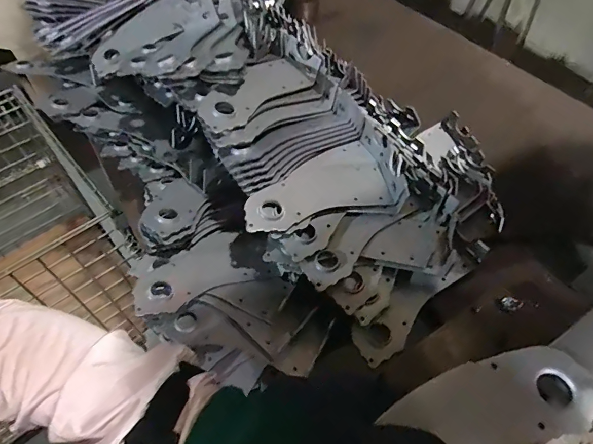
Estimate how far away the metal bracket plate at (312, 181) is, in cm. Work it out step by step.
Opposite edges: (244, 210), (384, 174)
Actual size ≈ 16.3 cm
Size in the image = sqrt((384 - 244)^2 + (210 - 174)^2) = 145 px
Focal length ≈ 400 px
Distance = focal length * actual size / size in the image = 400 * 16.3 / 145 = 45.0 cm
